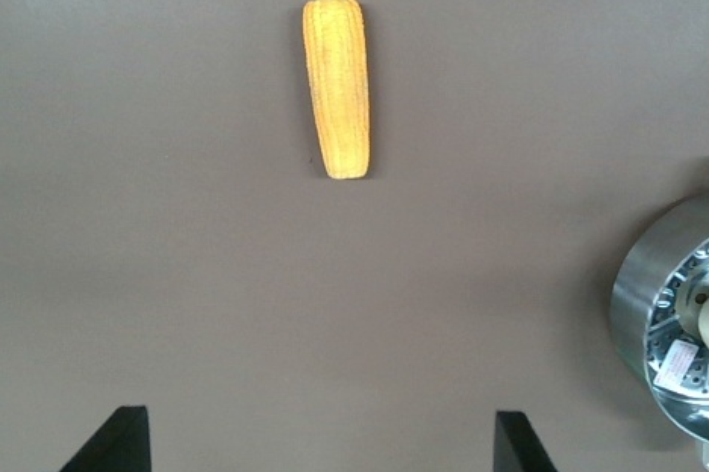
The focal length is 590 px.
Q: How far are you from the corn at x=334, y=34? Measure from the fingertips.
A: Distance from the claw tips to the corn at x=334, y=34 is estimated at 37.3 centimeters.
